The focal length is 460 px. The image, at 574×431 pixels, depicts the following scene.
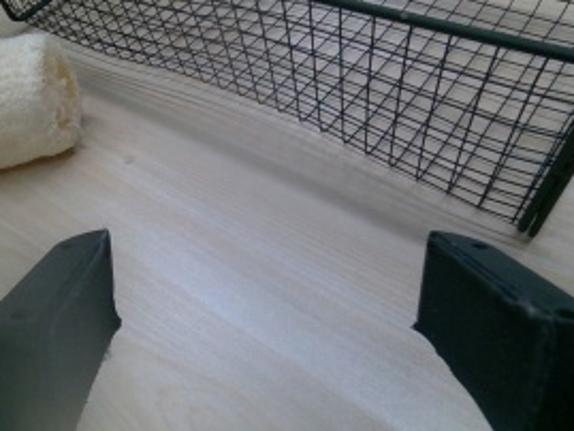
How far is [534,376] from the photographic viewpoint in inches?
2.86

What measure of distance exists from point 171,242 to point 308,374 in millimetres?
83

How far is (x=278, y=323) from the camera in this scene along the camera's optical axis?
0.575 feet

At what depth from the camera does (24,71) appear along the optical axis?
20.1 centimetres

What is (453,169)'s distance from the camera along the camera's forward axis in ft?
0.70

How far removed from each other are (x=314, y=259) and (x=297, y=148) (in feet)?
0.21

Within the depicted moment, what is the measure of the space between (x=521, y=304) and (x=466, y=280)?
1.4 centimetres

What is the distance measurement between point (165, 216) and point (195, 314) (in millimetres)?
54

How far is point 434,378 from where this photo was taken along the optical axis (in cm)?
16.0

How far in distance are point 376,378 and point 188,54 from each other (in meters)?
0.22

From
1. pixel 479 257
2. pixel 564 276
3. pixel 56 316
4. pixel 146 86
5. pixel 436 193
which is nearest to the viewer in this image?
pixel 56 316

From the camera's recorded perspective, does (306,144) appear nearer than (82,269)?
No

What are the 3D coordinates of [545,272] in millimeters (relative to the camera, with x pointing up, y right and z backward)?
(-21, 92, -180)

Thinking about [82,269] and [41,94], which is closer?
[82,269]

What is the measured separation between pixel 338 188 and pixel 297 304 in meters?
0.06

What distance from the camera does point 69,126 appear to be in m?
0.23

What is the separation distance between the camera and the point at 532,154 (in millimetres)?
213

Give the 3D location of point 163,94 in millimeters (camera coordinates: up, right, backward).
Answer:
(70, -72, -265)

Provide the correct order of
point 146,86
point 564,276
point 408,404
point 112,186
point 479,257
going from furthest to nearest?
point 146,86 > point 112,186 > point 564,276 > point 408,404 > point 479,257

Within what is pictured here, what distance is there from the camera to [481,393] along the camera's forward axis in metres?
0.09

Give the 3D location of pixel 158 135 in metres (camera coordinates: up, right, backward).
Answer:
(0.043, -0.069, -0.245)

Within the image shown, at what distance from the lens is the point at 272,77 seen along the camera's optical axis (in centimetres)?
25.8
